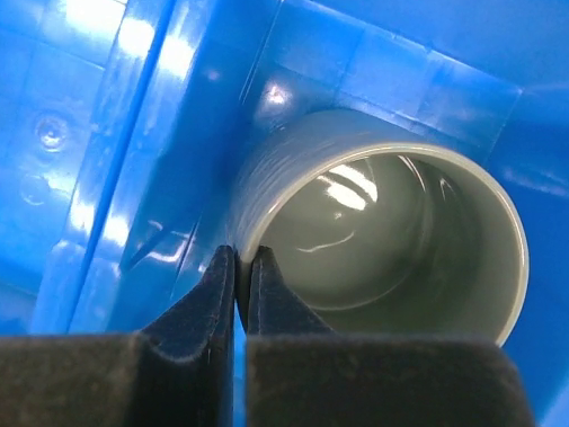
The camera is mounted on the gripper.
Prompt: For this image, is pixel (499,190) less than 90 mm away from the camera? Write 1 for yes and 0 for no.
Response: 0

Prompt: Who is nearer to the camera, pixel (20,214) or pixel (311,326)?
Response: pixel (311,326)

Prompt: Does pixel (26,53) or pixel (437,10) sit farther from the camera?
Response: pixel (26,53)

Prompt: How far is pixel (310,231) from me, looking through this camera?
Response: 207 mm

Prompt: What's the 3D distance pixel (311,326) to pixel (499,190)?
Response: 84 mm

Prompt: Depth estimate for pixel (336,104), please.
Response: 218 mm

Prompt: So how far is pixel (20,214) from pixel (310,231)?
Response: 163 mm

